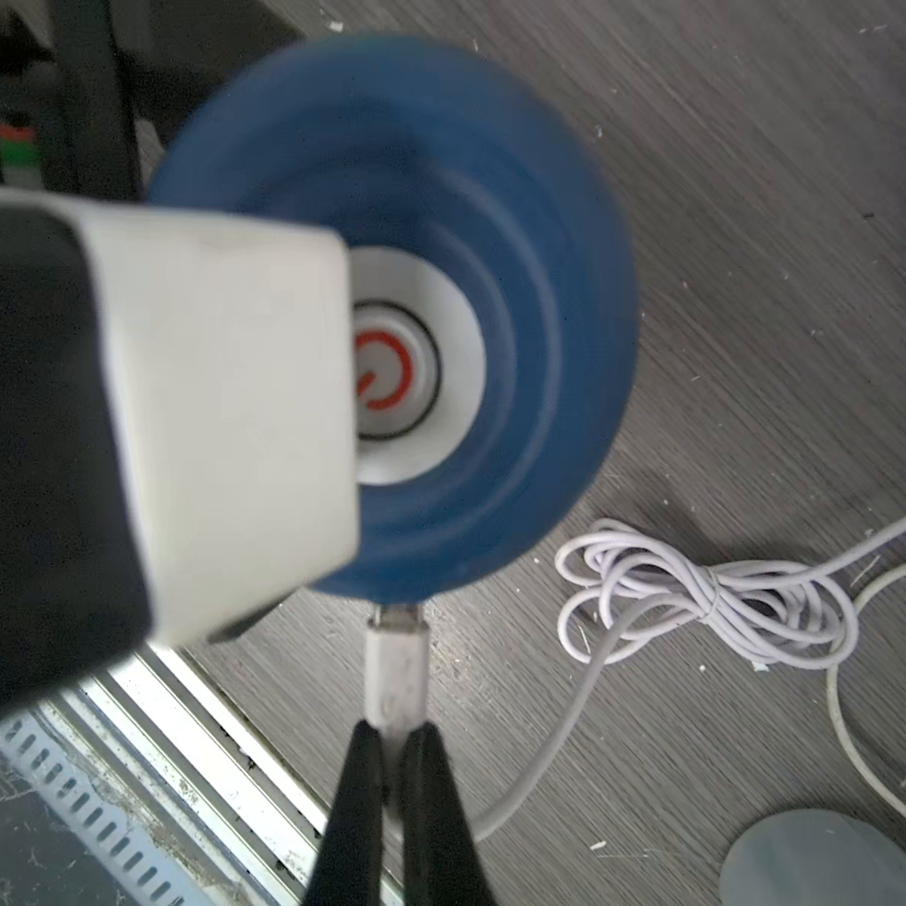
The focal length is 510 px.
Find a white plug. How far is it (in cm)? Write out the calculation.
Position in the image: (394, 667)
Edges: (363, 683), (428, 685)
Apparent size = sqrt((428 - 363)**2 + (685 - 683)**2) = 65 px
True size ~ 1.1 cm
Distance from the camera = focal length * true size / apparent size = 510 * 1.1 / 65 = 8.6 cm
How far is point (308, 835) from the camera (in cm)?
27.4
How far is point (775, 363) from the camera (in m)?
0.208
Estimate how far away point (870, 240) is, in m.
0.197
